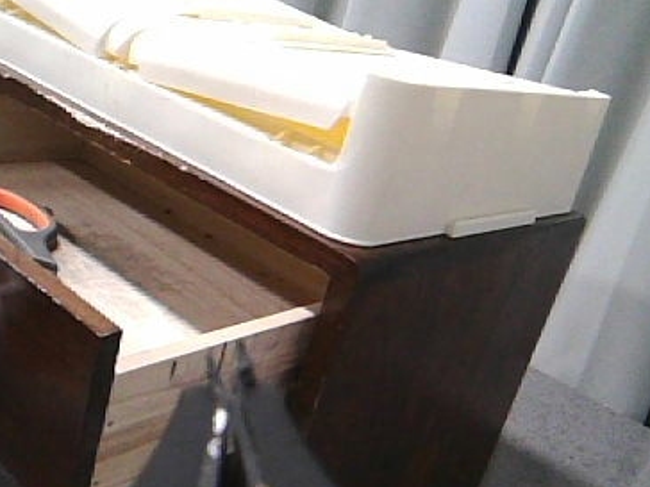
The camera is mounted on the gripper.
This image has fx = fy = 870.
Am I right that the drawer at pixel (40,371) is closer to the camera than the wooden box at pixel (441,352), or not?
Yes
depth from camera for the white tray at pixel (370,140)
A rough figure will do.
36 cm
please estimate depth for the spot at pixel (638,179)
A rough figure will do.
80 cm
More than 70 cm between the camera and the spot at pixel (440,282)?
No
The spot at pixel (156,250) is how far from the camera? A rough figure will do.
53 cm
distance camera the spot at pixel (29,284)
A rough figure will do.
30 cm
